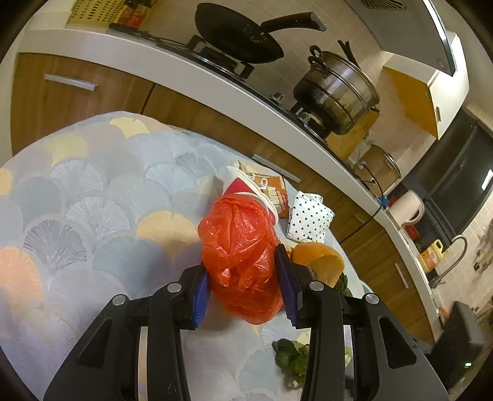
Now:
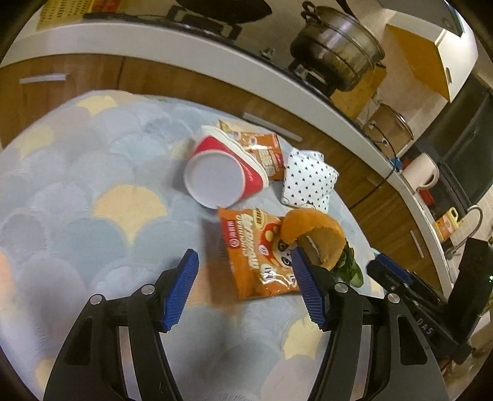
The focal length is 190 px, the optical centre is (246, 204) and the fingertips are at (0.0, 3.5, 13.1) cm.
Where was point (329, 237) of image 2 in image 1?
[328, 266]
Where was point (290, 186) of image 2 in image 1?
[295, 224]
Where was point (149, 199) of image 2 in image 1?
[186, 227]
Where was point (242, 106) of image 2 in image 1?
[252, 147]
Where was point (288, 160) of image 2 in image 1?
[294, 202]
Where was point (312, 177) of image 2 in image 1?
[313, 216]
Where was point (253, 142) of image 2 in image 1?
[264, 184]
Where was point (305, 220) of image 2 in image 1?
[316, 250]
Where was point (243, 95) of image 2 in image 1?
[255, 138]
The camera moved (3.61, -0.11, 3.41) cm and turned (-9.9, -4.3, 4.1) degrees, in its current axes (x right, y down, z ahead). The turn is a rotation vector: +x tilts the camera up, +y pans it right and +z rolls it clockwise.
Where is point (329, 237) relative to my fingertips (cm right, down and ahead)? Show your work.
In image 1: (328, 266)
Lens distortion: too large to triangulate
Depth ≈ 15.2 cm
Right of the camera ≈ 7.2 cm
Down from the camera ≈ 2.8 cm
Offset = (right, down, depth) - fingertips = (7.2, 2.8, 15.2) - (0.0, 3.5, 13.1) = (7.2, -0.7, 2.1) cm
Between the fingers? no
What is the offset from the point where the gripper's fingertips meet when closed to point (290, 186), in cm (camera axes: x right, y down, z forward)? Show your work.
In image 1: (295, 224)
Lens distortion: small
Corrected for the turn = (295, 224) rotated by (9.9, 4.3, -4.1) degrees = (311, 187)
Disparity in x = 311 - 290 = 21 px
Pixels from centre = 311 - 246 = 65 px
Depth = (focal length * move right - pixels from centre * move ahead) / disparity = (190 * 3.61 - 65 * 3.41) / 21 = (685.9 - 221.65) / 21 = 464.25 / 21 = 22.1 cm
Right of the camera = (x - centre x) * depth / focal length = (290 - 246) * 22.1 / 190 = 5.1 cm
Down from the camera = (y - centre y) * depth / focal length = (186 - 204) * 22.1 / 190 = -2.1 cm
Offset = (right, down, depth) - fingertips = (5.1, -2.1, 22.1) - (0.0, 3.5, 13.1) = (5.1, -5.6, 9.0) cm
Between the fingers? no
